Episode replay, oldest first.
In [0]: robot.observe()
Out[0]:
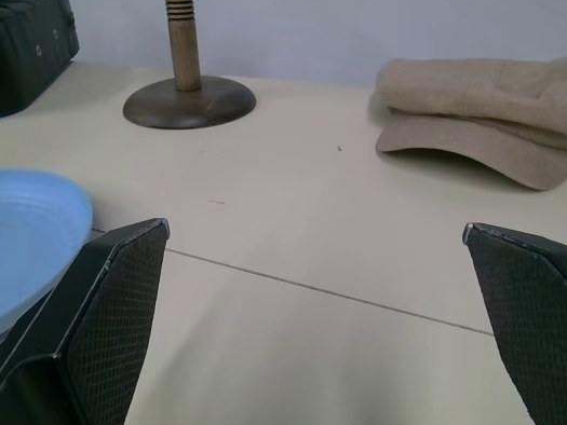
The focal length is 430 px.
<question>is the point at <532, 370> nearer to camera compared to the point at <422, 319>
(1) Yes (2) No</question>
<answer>1</answer>
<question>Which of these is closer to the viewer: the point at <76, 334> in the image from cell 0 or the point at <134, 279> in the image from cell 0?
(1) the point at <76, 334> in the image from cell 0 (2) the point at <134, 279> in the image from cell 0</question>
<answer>1</answer>
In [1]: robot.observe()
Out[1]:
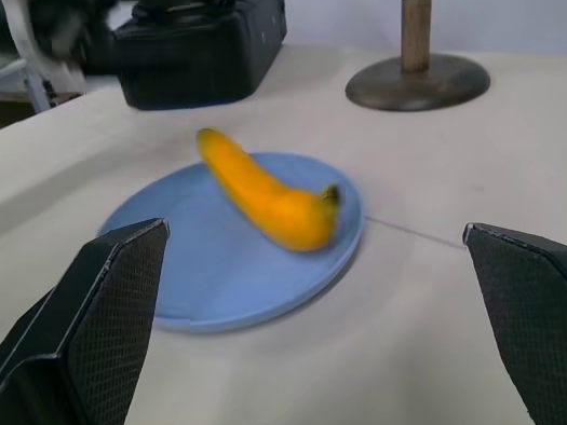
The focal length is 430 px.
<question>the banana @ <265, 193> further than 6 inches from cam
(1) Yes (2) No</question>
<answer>1</answer>
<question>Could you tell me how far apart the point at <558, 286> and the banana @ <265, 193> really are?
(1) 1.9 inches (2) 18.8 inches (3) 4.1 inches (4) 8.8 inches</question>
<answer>4</answer>
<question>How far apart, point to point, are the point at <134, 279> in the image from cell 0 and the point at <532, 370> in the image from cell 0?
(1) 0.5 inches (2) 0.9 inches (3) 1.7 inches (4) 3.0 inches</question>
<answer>4</answer>
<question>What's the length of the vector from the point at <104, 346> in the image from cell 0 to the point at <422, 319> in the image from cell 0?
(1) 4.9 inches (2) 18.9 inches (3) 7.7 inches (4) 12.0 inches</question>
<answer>3</answer>
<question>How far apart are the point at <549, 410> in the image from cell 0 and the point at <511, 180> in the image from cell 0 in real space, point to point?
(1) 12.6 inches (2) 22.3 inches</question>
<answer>1</answer>
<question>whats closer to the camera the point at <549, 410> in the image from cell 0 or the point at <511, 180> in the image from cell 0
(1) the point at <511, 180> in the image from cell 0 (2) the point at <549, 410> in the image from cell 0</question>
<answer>2</answer>
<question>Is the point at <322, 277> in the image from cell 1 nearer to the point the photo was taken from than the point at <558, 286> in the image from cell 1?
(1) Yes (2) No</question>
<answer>2</answer>
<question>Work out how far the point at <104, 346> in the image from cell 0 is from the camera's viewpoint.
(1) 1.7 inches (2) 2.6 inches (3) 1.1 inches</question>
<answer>2</answer>
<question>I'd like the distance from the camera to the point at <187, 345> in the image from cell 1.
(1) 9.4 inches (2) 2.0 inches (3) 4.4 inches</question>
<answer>1</answer>
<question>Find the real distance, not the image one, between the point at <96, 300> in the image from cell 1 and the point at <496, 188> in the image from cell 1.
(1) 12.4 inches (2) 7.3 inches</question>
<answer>1</answer>
